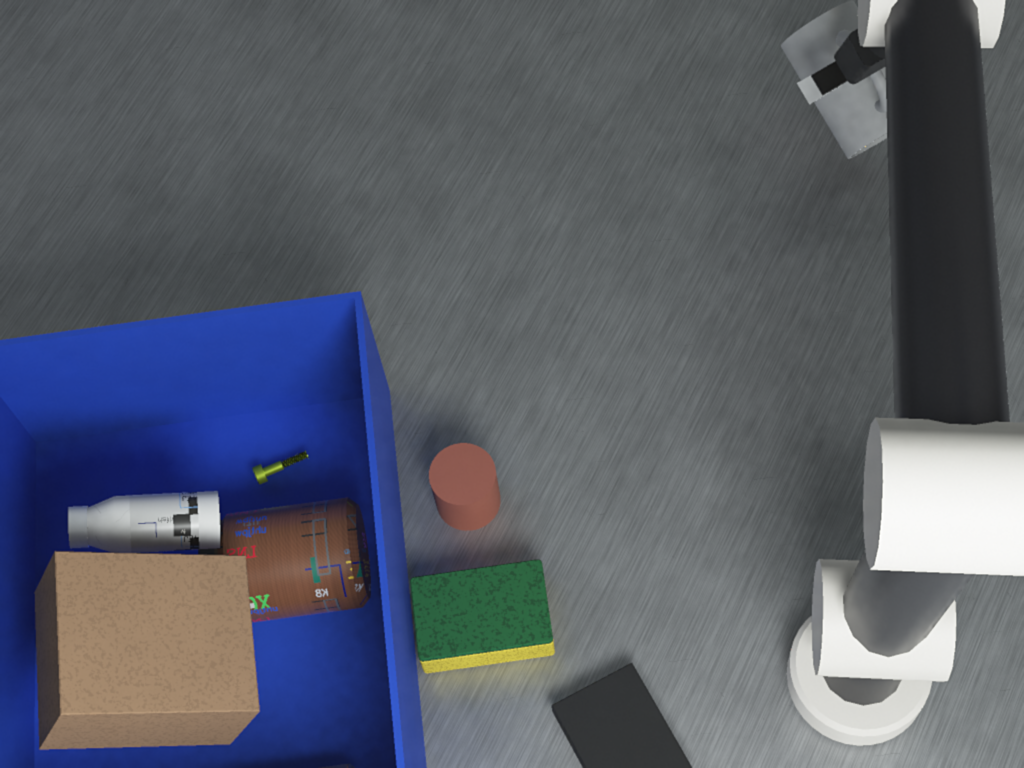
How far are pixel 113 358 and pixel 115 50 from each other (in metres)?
0.414

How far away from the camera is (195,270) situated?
1.462 meters

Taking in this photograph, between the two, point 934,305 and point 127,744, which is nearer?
point 934,305

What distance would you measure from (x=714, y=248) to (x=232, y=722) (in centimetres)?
57.6

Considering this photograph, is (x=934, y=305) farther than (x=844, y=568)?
No

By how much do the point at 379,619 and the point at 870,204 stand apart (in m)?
0.548

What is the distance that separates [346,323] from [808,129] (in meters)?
0.473

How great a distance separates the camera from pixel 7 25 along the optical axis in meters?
1.591

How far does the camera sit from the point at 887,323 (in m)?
1.398

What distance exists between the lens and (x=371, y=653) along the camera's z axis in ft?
4.262

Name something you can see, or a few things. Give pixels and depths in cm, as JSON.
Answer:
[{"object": "sponge", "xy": [481, 616], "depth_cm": 127.0}, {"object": "box", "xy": [144, 650], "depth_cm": 113.3}]

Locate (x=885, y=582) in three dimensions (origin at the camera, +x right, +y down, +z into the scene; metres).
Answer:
(0.214, 0.114, 0.970)

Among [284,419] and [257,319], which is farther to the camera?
[284,419]

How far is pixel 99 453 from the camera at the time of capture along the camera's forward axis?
1.388 m

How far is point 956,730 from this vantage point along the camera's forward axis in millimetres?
1249

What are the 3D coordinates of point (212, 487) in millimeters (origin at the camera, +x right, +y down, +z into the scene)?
(-243, 84, 1368)

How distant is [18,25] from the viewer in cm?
159.1

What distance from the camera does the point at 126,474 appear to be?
1378 millimetres
